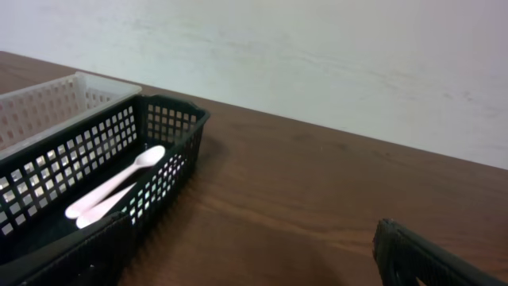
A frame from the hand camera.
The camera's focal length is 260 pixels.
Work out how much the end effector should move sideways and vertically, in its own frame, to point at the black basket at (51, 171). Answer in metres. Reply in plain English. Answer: To line the gripper up with the black basket at (51, 171) in its own frame, it should move 0.21 metres left and 0.07 metres down.
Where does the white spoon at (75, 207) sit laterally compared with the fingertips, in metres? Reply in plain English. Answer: Seen from the wrist camera, the white spoon at (75, 207) is offset from the fingertips by 0.19 metres left.
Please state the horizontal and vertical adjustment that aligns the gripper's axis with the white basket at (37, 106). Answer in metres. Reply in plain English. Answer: Aligning the claw with the white basket at (37, 106) in the end effector's frame takes 0.30 metres left and 0.03 metres down.
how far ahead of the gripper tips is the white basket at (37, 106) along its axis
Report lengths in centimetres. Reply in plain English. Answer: Projected onto the approach axis, the distance from the fingertips to the white basket at (37, 106) comes to 27 centimetres.
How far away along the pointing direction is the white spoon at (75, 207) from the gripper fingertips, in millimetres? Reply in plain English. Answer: Only counting the approach direction, the white spoon at (75, 207) is forward of the fingertip plane by 143 millimetres.
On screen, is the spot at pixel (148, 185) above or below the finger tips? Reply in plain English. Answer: In the image, the spot at pixel (148, 185) is above the finger tips.
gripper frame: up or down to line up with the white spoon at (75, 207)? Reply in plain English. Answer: In the end effector's frame, the vertical direction toward the white spoon at (75, 207) is down.
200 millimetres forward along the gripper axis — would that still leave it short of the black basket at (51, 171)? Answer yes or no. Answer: No
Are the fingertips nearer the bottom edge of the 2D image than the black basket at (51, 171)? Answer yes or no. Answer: Yes.
